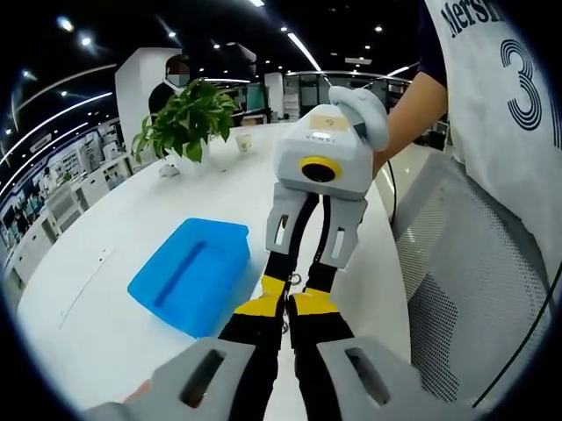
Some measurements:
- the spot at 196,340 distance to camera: 16.4 cm
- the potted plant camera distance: 42.1 cm
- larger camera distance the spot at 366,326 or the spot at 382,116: the spot at 366,326
